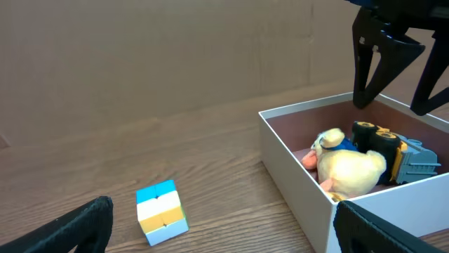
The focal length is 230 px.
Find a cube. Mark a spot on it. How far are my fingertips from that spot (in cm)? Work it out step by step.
Where the fingertips would meet: at (223, 208), depth ≈ 9.5 cm
Cube: at (161, 216), depth ≈ 25.9 cm
Ahead = object depth − fingertip depth = 25.9 − 9.5 = 16.4 cm
Right of the fingertips ≈ -7.2 cm
Down from the fingertips ≈ 6.8 cm
Distance = √(ahead² + right² + down²) = √(16.4² + (-7.2)² + 6.8²) = 19.2 cm
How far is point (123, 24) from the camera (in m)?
0.495
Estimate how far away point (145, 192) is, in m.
0.287
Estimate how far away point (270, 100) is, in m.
0.605
